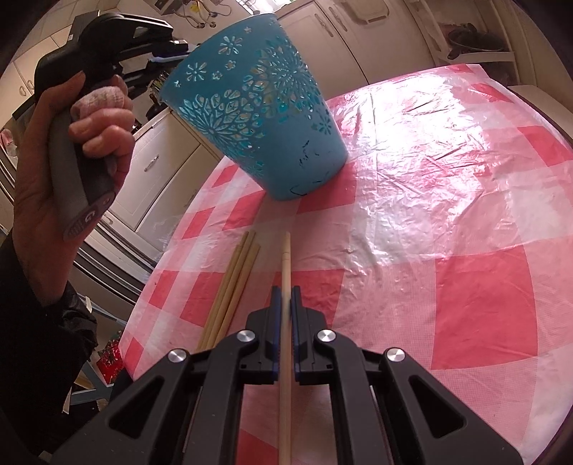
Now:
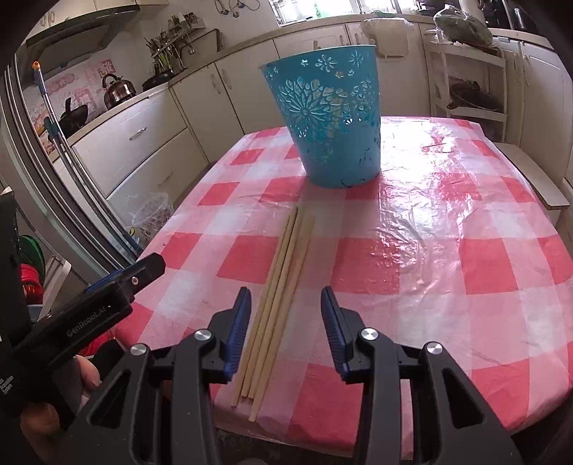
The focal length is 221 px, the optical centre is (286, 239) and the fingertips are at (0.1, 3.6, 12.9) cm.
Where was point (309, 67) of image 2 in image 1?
[184, 85]
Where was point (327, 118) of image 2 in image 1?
[233, 129]
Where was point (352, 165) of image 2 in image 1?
[294, 168]
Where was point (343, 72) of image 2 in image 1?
[220, 70]
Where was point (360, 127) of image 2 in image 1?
[279, 123]
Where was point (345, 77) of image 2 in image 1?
[226, 74]
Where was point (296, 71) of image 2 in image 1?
[177, 94]
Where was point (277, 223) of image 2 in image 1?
[228, 255]
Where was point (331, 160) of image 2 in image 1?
[266, 172]
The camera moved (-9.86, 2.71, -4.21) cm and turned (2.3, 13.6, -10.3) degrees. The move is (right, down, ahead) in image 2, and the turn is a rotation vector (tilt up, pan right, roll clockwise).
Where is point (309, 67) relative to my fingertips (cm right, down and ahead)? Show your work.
In image 1: (184, 85)
Lens distortion: too large to triangulate
Depth by eye ~ 14.6 cm
Right of the camera ~ 2.0 cm
Down from the camera ~ -14.8 cm
Offset = (right, down, depth) - fingertips = (2.0, -14.8, 14.6) - (0.1, 3.6, 12.9) = (1.9, -18.4, 1.7) cm
If I closed now, would that point be between the fingertips? no
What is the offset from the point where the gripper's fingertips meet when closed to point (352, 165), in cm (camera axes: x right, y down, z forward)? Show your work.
In image 1: (294, 168)
Lens distortion: small
Without the rotation = (294, 168) rotated by (-2.3, -13.6, 10.3) degrees = (253, 175)
Disparity in x = 253 - 352 = -99 px
Pixels from centre = 253 - 286 = -33 px
Depth = (focal length * move right - pixels from centre * move ahead) / disparity = (221 * (-9.86) - (-33) * (-4.21)) / (-99) = (-2179.06 - 138.93) / (-99) = -2317.99 / (-99) = 23.4 cm
Right of the camera ~ 7.6 cm
Down from the camera ~ -8.5 cm
Offset = (right, down, depth) - fingertips = (7.6, -8.5, 23.4) - (0.1, 3.6, 12.9) = (7.5, -12.1, 10.5) cm
If I closed now, would that point be between the fingertips? no
